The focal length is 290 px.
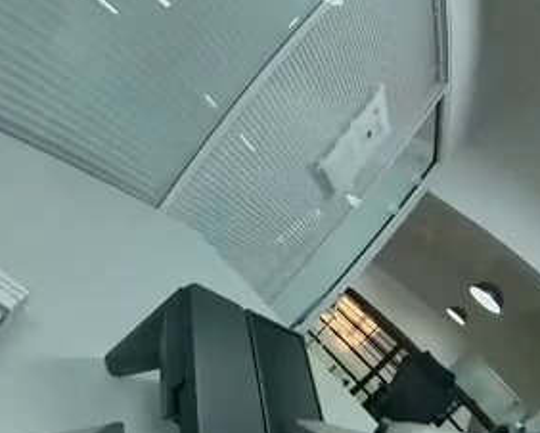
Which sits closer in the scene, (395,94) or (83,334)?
(83,334)

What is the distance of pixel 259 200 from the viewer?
3.791 ft

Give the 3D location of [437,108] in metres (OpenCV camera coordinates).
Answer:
(1.208, -0.805, 2.054)

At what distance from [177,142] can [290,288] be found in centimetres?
133.4

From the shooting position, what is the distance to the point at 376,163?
1.698 metres

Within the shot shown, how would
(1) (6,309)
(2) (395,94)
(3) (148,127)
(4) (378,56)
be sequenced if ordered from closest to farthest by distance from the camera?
(1) (6,309) < (3) (148,127) < (4) (378,56) < (2) (395,94)

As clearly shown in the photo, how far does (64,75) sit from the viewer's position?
1.627 ft

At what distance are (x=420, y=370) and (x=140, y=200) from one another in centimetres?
224.4

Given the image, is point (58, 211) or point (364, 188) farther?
point (364, 188)

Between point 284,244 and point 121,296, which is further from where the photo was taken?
point 284,244

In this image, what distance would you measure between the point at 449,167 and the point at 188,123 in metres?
2.621

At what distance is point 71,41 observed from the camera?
0.477 meters

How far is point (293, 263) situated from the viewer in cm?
168.2

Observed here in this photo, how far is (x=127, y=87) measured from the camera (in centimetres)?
61.0

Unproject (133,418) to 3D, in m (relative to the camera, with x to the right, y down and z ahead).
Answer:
(-0.086, 0.131, 0.144)

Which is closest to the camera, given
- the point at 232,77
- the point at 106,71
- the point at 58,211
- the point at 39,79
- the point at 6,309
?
the point at 6,309

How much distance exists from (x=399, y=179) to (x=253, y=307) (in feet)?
6.414

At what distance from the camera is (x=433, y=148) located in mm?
2464

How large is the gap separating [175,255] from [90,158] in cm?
34.3

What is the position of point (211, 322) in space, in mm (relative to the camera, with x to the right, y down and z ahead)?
(-28, 53, 136)

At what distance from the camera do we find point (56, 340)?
0.152 m

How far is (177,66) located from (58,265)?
0.606 metres

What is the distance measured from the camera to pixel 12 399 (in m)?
0.091
